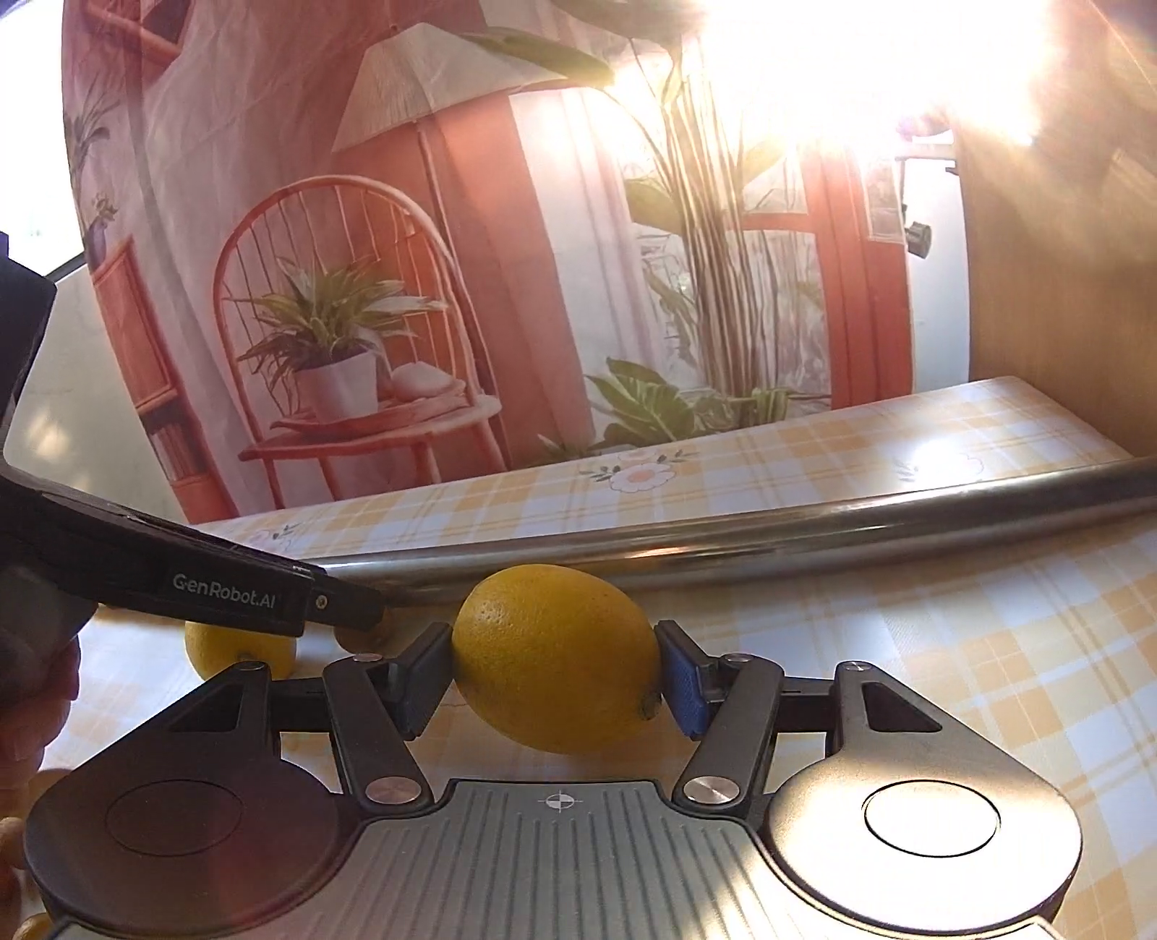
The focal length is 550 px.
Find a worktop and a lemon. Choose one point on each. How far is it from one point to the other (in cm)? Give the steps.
Worktop: at (940, 651), depth: about 15.0 cm
Lemon: at (557, 659), depth: about 12.0 cm
Gap across the image: about 13.5 cm
Depth gap = 15.0 - 12.0 = 3.0 cm
Distance = sqrt(gap across the image^2 + depth gap^2) = sqrt(13.5^2 + 3.0^2) = 13.8 cm
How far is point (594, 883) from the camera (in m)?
0.043
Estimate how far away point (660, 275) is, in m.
0.532
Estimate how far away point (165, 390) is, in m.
0.762
